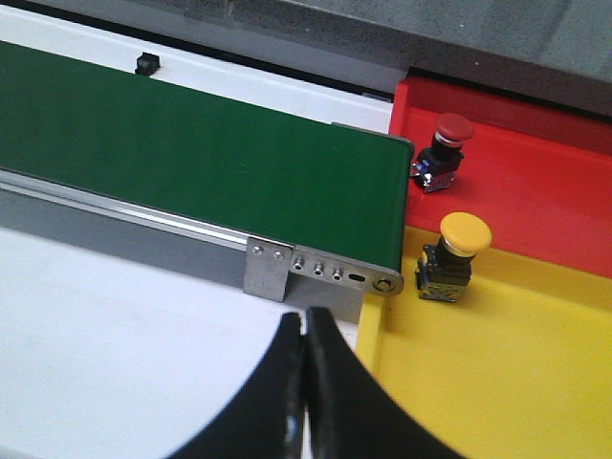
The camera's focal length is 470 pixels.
1. To swap the metal bracket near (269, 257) and the round cap near (466, 233), which way should someone at the camera slide the metal bracket, right or left?
right
2. If you trim the photo inward from its right edge, which gets cut off first, the metal bracket or the round cap near (466, 233)?
the round cap
3. Which direction, right or left, would you tug the red tray near (534, 176) to get it nearer the middle of the image?
left
